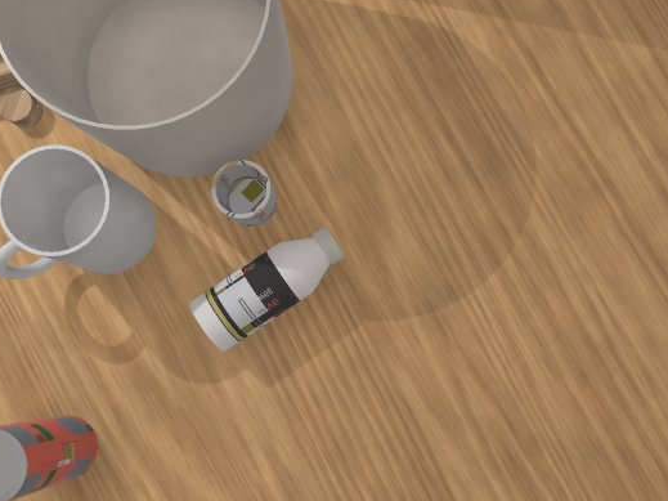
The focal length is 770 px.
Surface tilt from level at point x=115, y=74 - 0 deg
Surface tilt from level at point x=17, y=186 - 90 deg
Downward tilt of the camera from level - 81 deg
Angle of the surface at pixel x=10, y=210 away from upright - 0 deg
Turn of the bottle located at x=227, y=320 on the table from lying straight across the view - 34 deg
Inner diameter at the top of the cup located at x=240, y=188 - 4 centimetres
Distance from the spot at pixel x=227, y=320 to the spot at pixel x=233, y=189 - 12 centimetres
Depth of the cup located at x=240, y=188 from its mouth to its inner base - 4 centimetres
